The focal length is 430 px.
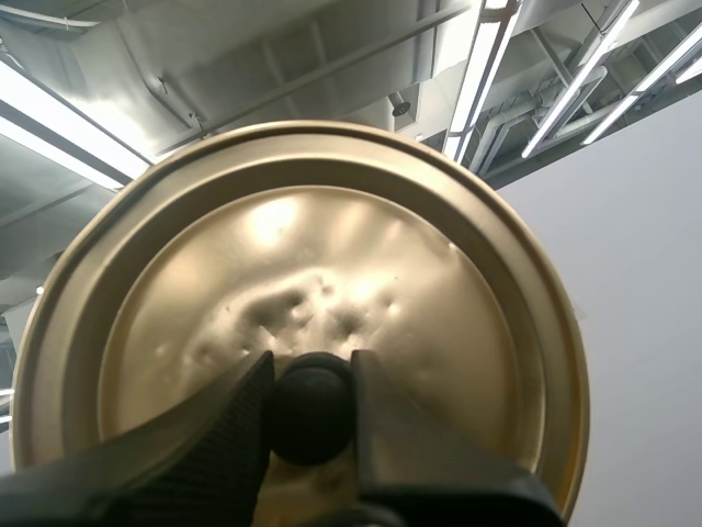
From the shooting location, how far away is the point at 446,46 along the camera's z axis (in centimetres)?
216.2

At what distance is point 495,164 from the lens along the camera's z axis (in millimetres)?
4670

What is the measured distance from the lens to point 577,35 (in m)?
2.933

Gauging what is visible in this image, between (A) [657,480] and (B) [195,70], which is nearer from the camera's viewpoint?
(A) [657,480]

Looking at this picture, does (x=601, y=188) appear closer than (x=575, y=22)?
Yes

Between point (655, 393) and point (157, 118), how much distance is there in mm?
2140

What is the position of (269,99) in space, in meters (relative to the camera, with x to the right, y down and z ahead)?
(-0.431, -0.784, 2.115)

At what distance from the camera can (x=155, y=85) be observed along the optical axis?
1.871 meters

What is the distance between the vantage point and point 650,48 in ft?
11.516

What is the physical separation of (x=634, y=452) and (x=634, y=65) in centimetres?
413.7

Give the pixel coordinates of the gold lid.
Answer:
(328, 253)

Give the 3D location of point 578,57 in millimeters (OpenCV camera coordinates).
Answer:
(1566, -1410, 2988)

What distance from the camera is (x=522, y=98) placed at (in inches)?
145.83

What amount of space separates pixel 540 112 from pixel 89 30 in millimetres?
3427

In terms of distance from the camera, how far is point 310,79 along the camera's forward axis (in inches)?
81.67

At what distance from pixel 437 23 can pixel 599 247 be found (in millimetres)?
1630

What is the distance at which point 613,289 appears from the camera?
767 mm
